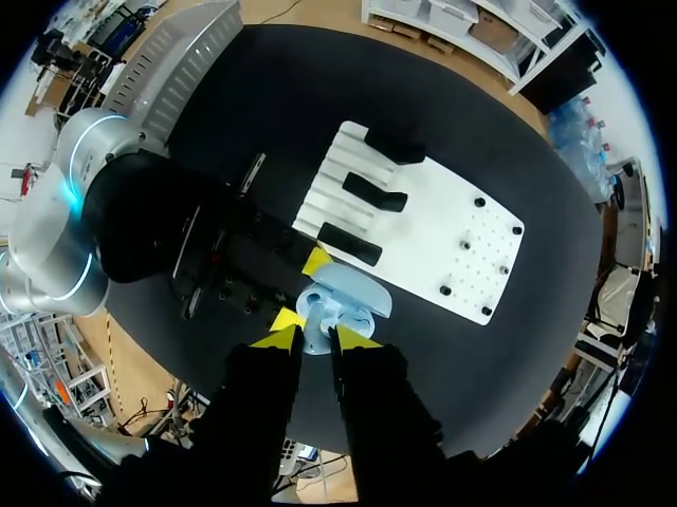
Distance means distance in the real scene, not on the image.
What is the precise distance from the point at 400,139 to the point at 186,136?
1.020ft

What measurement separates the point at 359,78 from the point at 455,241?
25.3cm

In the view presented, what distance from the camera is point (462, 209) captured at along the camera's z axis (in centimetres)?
23.7

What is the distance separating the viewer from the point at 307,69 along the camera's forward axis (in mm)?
249

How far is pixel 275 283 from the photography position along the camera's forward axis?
267mm

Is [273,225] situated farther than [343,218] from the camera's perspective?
No

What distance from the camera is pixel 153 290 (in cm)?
28.5

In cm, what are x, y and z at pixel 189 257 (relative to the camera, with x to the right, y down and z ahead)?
(-9.0, 0.7, 13.0)

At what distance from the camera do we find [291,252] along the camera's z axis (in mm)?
133

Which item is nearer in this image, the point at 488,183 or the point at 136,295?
the point at 488,183

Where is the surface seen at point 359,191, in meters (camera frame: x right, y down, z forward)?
(0.035, -0.057, 0.226)

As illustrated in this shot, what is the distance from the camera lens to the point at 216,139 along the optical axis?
0.264 m

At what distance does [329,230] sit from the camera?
0.748ft

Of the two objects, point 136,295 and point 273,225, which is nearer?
point 273,225

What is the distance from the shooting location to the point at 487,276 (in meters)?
0.237

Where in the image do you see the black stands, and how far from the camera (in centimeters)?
(371, 193), 22.8 centimeters

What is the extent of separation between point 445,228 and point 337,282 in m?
0.188

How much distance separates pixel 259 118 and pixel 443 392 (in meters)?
0.481
